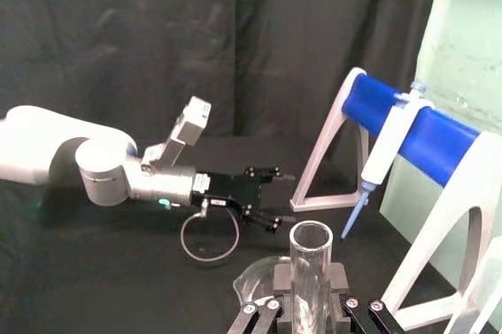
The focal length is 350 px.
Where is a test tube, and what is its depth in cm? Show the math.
Position in the image: (310, 237)
Edge pixels: (291, 283), (329, 283)
Span in pixels = 329 - 291 = 38 px
Physical span: about 1.5 cm
Depth = focal length * physical span / span in pixels = 350 * 1.5 / 38 = 13.8 cm
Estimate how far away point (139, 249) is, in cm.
53.1
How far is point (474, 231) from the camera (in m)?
0.416
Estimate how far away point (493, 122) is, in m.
0.759
